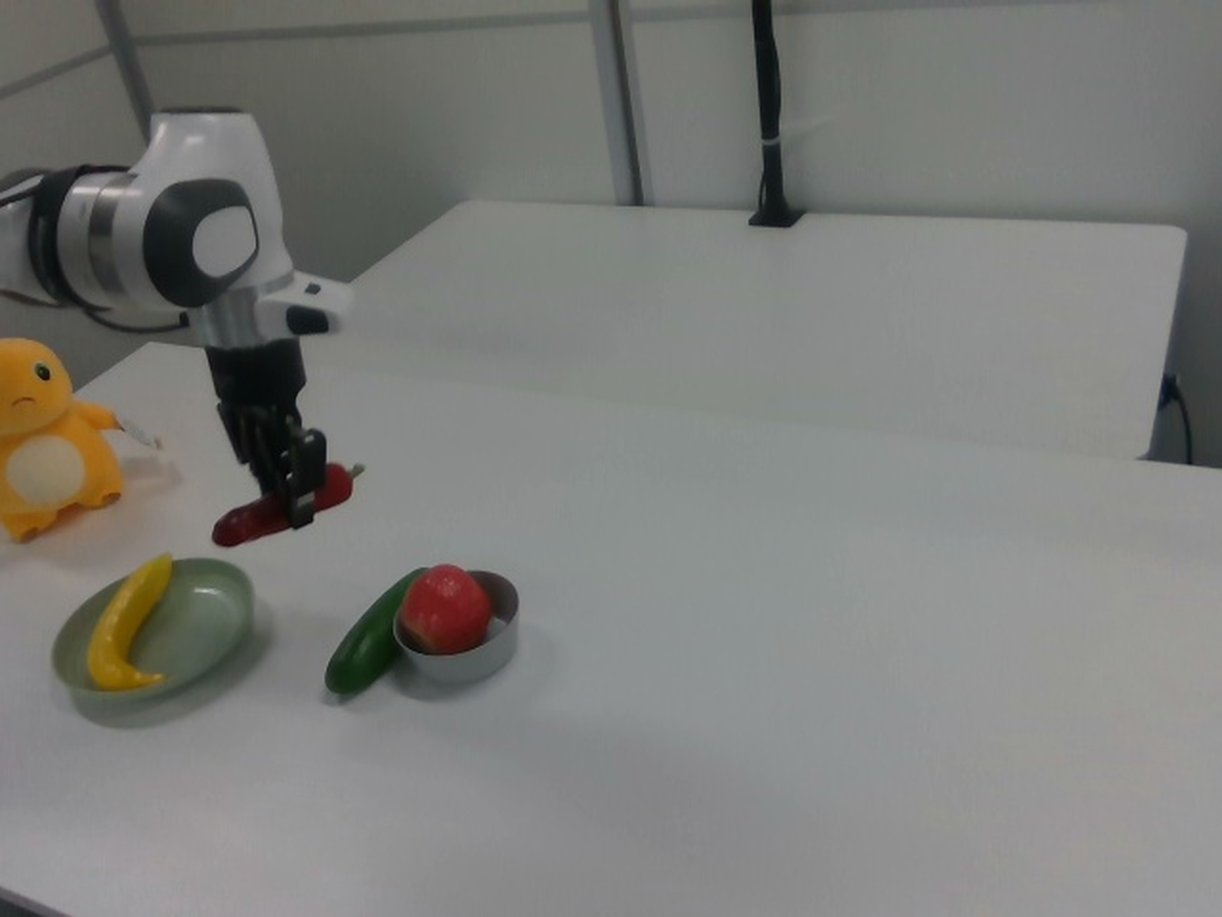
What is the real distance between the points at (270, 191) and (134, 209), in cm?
13.0
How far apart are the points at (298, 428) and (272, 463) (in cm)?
4.7
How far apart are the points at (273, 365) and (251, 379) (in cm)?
2.1
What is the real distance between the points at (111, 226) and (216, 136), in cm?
11.0
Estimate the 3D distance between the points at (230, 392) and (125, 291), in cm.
15.2
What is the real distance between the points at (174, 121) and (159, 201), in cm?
8.9
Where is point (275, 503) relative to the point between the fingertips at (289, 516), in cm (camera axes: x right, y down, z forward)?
-1.5, -1.2, 0.9
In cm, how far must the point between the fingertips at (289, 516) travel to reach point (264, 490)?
3.3
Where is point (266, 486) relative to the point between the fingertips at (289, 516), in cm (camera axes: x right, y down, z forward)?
-2.0, -2.8, -0.3
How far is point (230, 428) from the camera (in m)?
1.041
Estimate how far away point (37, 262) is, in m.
0.823
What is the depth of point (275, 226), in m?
0.920
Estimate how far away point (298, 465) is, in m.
0.968
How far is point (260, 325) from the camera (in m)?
0.923
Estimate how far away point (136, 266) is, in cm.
80.2
